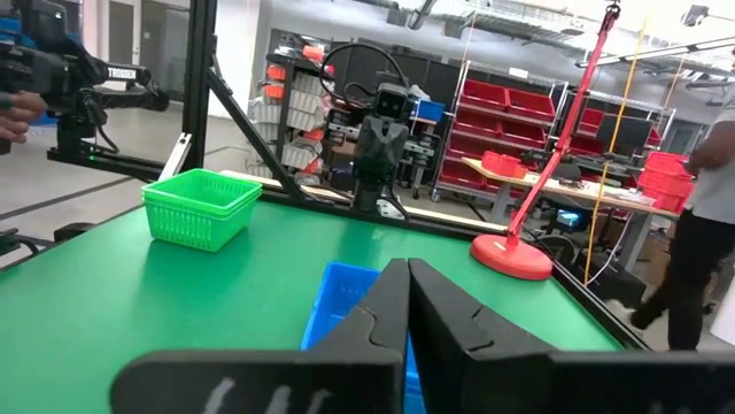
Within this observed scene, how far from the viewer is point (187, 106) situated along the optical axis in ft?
2.271

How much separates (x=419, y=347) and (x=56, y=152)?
89.6 cm

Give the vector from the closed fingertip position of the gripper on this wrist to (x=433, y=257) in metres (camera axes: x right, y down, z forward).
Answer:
(0.102, 0.065, 0.531)

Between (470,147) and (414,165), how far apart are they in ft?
2.116

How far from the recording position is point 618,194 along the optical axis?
7.988ft

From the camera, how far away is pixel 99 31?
428.3 cm

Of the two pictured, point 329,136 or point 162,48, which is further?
point 162,48

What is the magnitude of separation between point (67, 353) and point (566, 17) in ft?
17.742

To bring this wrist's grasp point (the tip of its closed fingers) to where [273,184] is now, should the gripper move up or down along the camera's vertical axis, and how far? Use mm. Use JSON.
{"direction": "up", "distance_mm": 70}

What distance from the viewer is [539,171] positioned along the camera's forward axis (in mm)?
2877

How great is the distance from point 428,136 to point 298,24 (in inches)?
89.20

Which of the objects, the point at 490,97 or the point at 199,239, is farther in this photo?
the point at 490,97

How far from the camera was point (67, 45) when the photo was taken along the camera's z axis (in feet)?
2.147

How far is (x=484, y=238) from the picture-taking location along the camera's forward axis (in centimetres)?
70.7

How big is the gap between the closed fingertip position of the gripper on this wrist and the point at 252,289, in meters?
0.360

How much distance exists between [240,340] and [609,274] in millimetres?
2945

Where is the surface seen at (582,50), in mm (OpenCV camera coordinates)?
(2689, -1985, 4598)

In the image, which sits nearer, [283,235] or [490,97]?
[283,235]

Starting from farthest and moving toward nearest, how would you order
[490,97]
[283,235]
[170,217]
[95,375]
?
1. [490,97]
2. [283,235]
3. [170,217]
4. [95,375]

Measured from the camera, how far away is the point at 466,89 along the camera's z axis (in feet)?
13.229

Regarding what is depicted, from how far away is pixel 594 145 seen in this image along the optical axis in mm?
3772

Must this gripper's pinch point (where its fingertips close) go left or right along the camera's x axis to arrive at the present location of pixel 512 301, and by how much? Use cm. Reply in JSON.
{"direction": "right", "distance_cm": 20.1}

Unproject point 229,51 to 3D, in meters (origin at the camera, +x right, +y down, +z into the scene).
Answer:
(-1.752, -1.980, 4.637)

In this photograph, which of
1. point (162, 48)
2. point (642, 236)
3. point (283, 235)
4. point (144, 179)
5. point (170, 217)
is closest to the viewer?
point (170, 217)

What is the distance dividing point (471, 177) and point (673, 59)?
9.962ft

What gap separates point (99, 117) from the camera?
2.350ft

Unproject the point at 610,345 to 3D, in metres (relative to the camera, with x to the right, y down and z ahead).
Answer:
(0.314, 0.177, 0.476)
